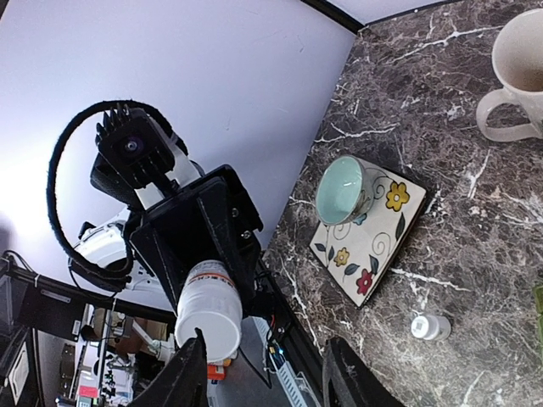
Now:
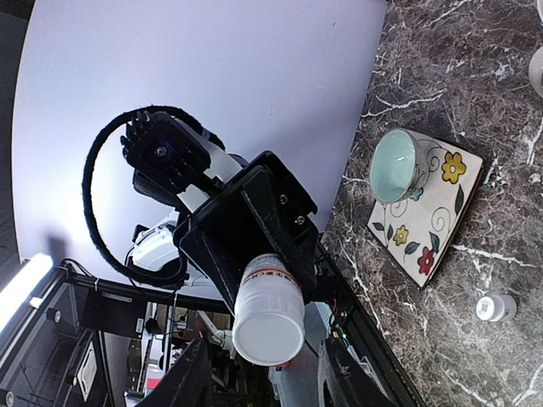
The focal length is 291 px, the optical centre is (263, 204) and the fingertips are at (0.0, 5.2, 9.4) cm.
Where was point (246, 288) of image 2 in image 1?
[191, 288]
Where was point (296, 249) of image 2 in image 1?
[240, 260]
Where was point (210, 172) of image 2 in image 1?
[171, 174]
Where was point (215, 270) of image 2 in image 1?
[161, 267]
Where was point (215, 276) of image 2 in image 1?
[160, 274]
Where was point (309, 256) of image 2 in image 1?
[251, 269]
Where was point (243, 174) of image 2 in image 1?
[201, 182]
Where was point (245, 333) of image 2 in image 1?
[187, 329]
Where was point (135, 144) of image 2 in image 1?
[109, 134]
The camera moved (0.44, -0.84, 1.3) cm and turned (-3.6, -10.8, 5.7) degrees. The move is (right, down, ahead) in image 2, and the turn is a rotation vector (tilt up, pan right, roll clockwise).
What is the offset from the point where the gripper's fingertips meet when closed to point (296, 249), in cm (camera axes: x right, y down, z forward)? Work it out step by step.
In image 1: (240, 260)
Lens distortion: small
Without the rotation = (240, 260) rotated by (3.6, 10.8, -5.7) degrees = (300, 241)
Shift in y = 241 − 249 = -8 px, too small to triangulate
Depth ≈ 15.3 cm
Right of the camera = (x − centre x) × depth ÷ focal length = (296 − 263) × 15.3 ÷ 291 = 1.7 cm
Down from the camera = (y − centre y) × depth ÷ focal length = (249 − 204) × 15.3 ÷ 291 = 2.4 cm
Offset = (right, down, depth) − fingertips = (1.7, 2.4, 15.3) − (0.0, 5.2, 9.4) = (1.7, -2.8, 5.9) cm
If I closed now, would that point be between the fingertips? no
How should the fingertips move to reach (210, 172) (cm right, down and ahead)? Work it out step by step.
In image 1: (171, 174)
Lens distortion: too large to triangulate
Depth ≈ 20.1 cm
Right of the camera = (x − centre x) × depth ÷ focal length = (210 − 263) × 20.1 ÷ 291 = -3.7 cm
Down from the camera = (y − centre y) × depth ÷ focal length = (172 − 204) × 20.1 ÷ 291 = -2.2 cm
Offset = (right, down, depth) − fingertips = (-3.7, -2.2, 20.1) − (0.0, 5.2, 9.4) = (-3.7, -7.4, 10.7) cm
If I closed now, would that point be between the fingertips? no
